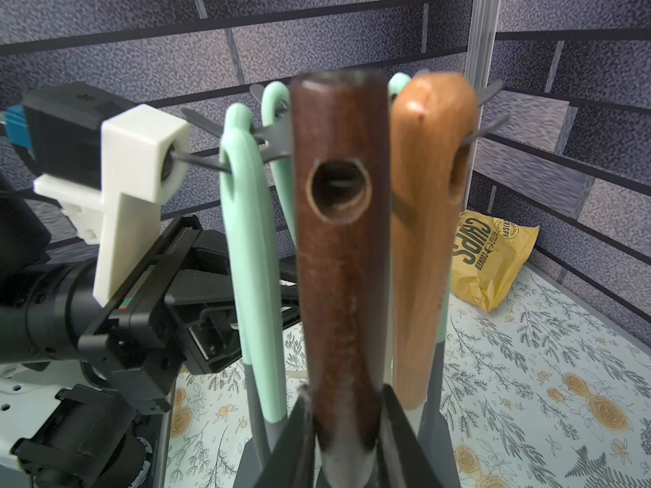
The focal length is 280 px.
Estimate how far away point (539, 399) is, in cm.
39.0
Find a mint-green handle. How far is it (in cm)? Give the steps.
Pixel: (245, 200)
Edge pixels: (230, 266), (278, 259)
Size in pixels = √((278 - 230)² + (266 - 259)²) = 49 px
Actual size ≈ 1.4 cm
Distance from the camera = focal length · actual size / size in pixels = 280 · 1.4 / 49 = 8.0 cm
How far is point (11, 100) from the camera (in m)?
0.38
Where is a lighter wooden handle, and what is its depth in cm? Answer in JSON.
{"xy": [434, 110], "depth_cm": 5.9}
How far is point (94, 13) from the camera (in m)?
0.36
